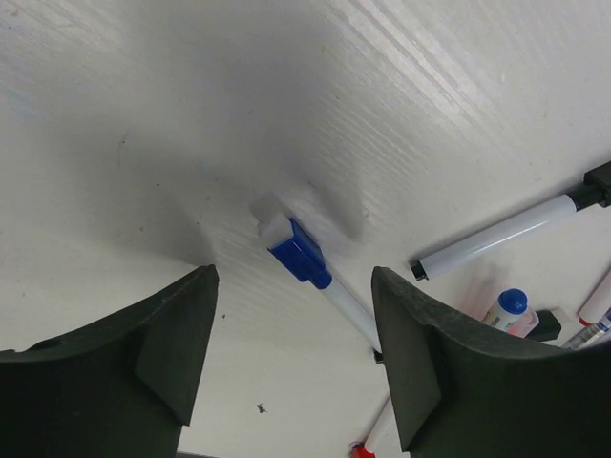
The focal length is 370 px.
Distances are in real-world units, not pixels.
the spot at (208, 444) → the spot at (112, 202) length: 19.7 cm
the spot at (68, 343)-to-spot at (504, 58) depth gap: 4.3 cm
far object the spot at (506, 258) vs the spot at (420, 103): the spot at (506, 258)
the blue pen cap at (298, 253) distance from lens: 14.4 cm
